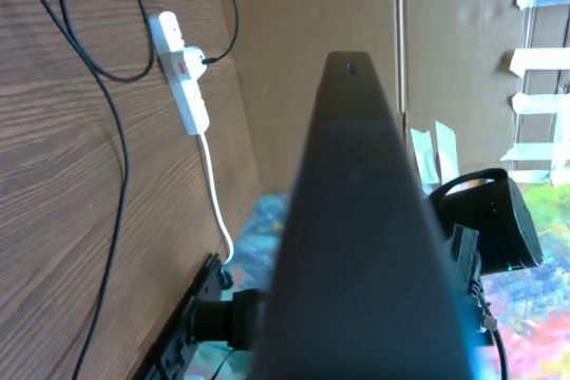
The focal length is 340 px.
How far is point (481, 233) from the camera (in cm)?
20.8
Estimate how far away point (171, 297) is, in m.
0.548
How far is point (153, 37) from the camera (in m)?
0.547
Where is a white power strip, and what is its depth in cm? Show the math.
Position in the image: (181, 58)
Opposite edges: (166, 78), (204, 65)
Apparent span = √((204 − 166)² + (78 − 65)²) = 40 px
Physical span ≈ 6.8 cm
Distance from the camera = focal length × physical span / apparent span = 340 × 6.8 / 40 = 57.8 cm
